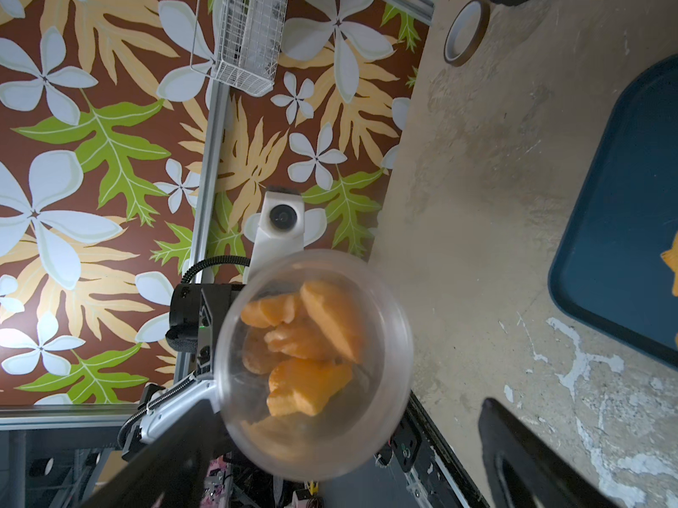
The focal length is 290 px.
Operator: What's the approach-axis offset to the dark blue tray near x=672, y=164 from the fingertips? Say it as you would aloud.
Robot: eighteen centimetres
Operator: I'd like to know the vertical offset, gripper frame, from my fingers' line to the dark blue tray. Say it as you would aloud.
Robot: four centimetres up
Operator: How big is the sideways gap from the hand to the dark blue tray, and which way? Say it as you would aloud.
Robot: twenty-seven centimetres right
